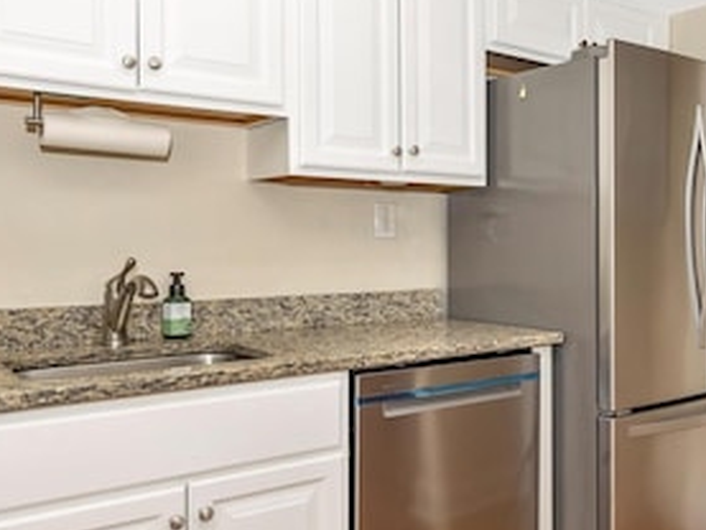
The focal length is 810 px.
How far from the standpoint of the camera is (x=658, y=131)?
2.33 meters

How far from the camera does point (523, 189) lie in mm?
2567

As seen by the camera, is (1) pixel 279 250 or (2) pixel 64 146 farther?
(1) pixel 279 250

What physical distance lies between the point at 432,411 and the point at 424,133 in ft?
2.90

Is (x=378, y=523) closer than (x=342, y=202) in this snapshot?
Yes

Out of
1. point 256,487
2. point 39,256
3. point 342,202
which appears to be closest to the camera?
point 256,487

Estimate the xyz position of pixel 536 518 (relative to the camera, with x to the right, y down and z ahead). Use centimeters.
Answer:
(56, 77, 240)

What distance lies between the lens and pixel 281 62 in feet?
7.59

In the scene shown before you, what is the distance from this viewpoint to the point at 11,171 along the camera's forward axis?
2328 millimetres

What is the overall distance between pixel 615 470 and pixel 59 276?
1619 mm

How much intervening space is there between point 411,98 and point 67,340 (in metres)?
1.17

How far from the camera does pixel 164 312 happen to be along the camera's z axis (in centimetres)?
245

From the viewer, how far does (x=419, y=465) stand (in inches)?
85.3

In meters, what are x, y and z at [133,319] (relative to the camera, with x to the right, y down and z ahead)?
(-0.58, 0.15, 2.46)

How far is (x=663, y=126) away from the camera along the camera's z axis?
2335 mm

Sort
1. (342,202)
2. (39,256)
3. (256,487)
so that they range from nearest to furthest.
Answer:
1. (256,487)
2. (39,256)
3. (342,202)

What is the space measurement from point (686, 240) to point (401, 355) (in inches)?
39.2

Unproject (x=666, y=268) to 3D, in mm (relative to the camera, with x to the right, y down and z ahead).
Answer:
(957, 12, 2354)

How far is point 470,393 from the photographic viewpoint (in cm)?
224

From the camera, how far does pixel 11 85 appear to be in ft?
6.62

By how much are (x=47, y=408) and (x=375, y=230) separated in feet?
4.42

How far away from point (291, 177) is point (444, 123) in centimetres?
52

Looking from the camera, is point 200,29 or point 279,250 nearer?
point 200,29
